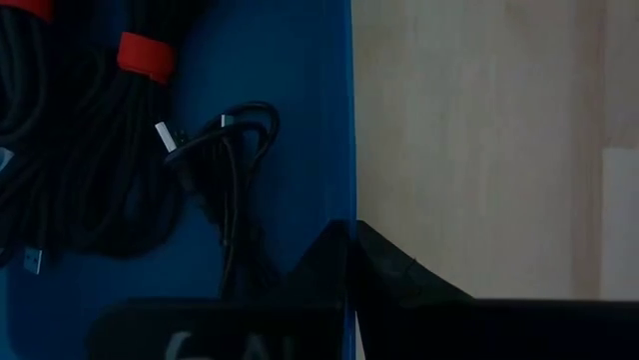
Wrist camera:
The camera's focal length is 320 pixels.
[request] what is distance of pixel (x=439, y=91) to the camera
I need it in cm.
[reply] 15.6cm
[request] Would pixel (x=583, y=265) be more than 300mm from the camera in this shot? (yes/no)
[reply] No
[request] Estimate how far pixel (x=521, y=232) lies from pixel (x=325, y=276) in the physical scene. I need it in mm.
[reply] 132mm
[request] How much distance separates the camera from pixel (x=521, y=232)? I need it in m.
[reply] 0.157m
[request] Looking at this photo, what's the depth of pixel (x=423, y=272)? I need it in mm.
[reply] 70mm
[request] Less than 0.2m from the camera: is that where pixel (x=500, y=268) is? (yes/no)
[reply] Yes
